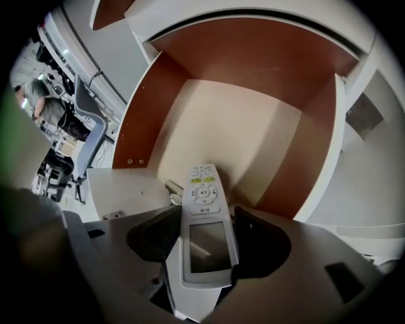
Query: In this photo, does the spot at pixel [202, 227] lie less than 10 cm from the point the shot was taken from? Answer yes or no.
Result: yes
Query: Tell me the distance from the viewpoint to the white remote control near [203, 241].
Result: 7 cm
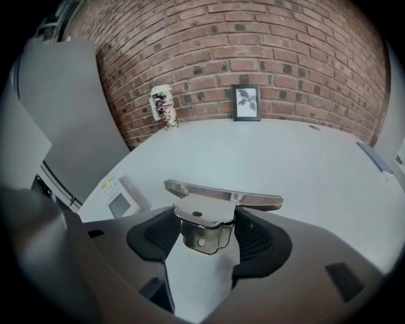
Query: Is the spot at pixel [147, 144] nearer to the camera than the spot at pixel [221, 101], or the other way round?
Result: the spot at pixel [147, 144]
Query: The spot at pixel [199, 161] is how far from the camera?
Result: 20 cm
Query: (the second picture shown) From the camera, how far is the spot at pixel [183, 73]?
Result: 32 cm
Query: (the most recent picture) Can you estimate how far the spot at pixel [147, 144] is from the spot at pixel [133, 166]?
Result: 13 cm
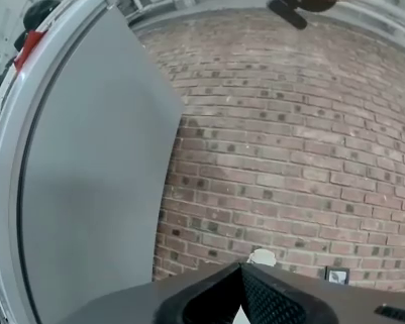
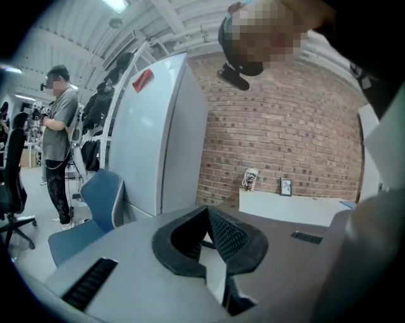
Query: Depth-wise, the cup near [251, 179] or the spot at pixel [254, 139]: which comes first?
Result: the cup near [251, 179]
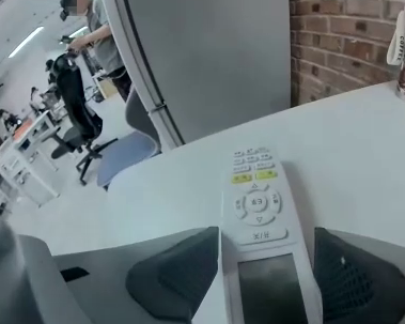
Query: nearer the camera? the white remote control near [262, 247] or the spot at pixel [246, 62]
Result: the white remote control near [262, 247]
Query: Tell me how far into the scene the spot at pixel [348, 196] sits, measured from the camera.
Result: 9 cm
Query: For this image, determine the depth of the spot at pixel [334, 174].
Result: 11 cm
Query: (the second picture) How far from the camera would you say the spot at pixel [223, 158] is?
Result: 20 cm
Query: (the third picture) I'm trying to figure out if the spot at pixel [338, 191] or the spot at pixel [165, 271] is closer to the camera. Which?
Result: the spot at pixel [338, 191]
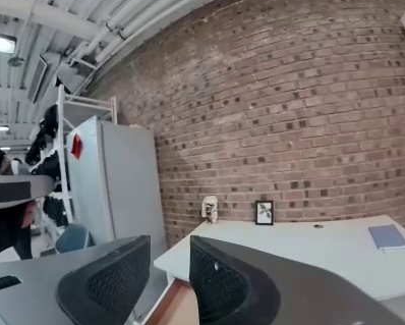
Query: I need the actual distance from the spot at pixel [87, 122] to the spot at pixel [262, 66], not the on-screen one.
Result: 114 cm
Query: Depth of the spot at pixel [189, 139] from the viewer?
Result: 114 cm
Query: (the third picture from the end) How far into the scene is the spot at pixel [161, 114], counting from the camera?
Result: 34 cm
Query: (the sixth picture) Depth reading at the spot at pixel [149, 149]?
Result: 113 cm
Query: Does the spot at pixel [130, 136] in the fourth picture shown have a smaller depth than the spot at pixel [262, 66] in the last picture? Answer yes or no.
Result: yes
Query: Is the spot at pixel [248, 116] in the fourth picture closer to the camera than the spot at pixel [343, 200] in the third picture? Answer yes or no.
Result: no
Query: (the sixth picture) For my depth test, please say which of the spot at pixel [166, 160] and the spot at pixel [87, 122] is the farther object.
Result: the spot at pixel [166, 160]
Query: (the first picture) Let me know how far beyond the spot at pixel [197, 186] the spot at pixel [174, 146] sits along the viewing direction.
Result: 9 cm
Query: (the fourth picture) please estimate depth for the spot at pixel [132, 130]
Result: 40 cm
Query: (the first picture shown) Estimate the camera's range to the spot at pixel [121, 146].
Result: 16 cm
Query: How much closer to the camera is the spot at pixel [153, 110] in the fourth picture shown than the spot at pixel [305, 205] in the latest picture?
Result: 49 cm
